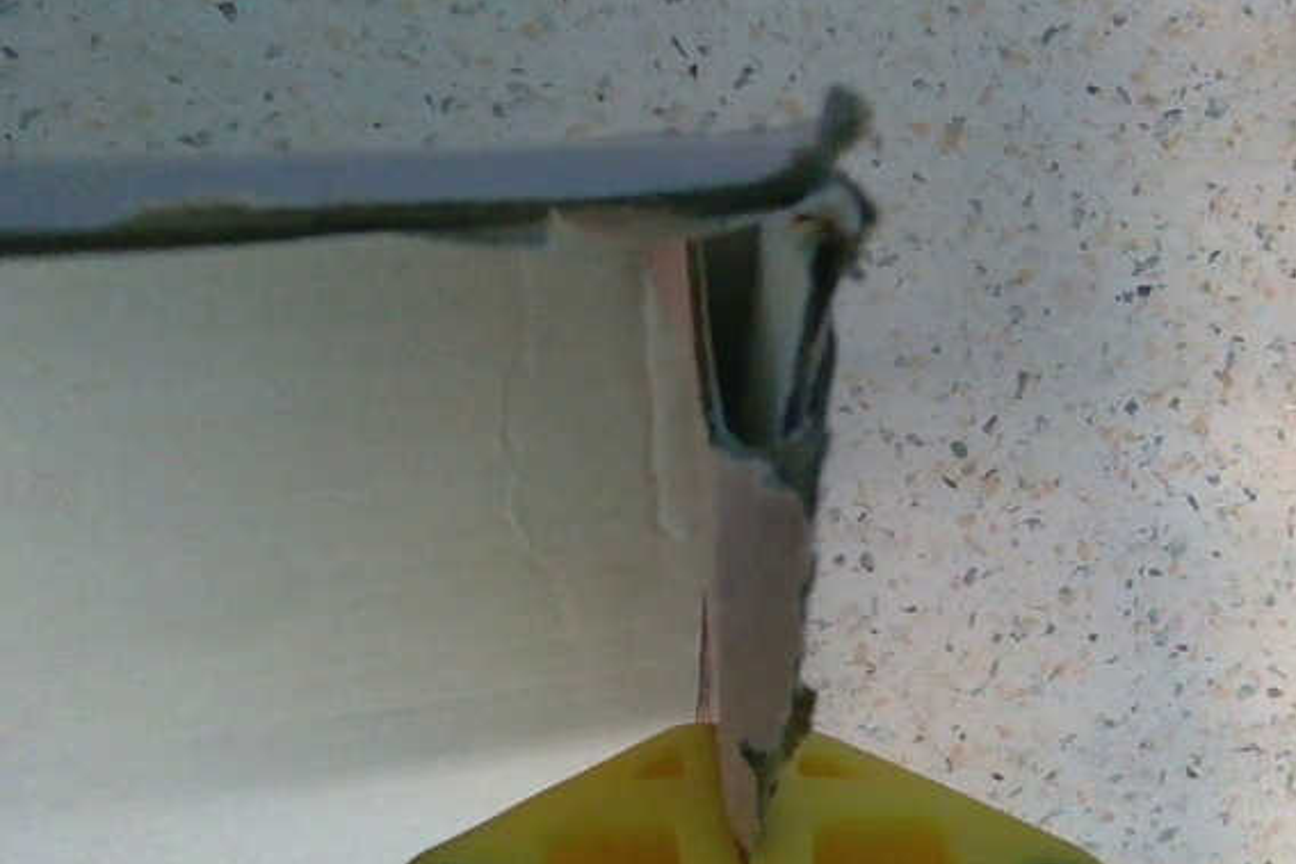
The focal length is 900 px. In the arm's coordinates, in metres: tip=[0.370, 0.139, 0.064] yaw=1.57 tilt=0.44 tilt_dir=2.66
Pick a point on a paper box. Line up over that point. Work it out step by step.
Paper box: pixel (382, 518)
Where the gripper would land: (678, 637)
Gap right in the image ~ -0.044 m
Gap up in the image ~ 0.022 m
Image right, in the arm's axes = (cos(yaw), sin(yaw)) = (cos(1.57), sin(1.57)) = (0.001, 1.000)
Image up, in the arm's axes = (-sin(yaw), cos(yaw)) = (-1.000, 0.001)
Move = gap right * image right + gap up * image up = -0.044 * (0.001, 1.000) + 0.022 * (-1.000, 0.001) = (-0.022, -0.044) m
New position = tip + move = (0.370, 0.139) + (-0.022, -0.044) = (0.348, 0.095) m
Length of the move = sqrt((-0.022)**2 + (-0.044)**2) = 0.049 m
Already lined up (within 0.02 m)? 0.049 >= 0.02, so no
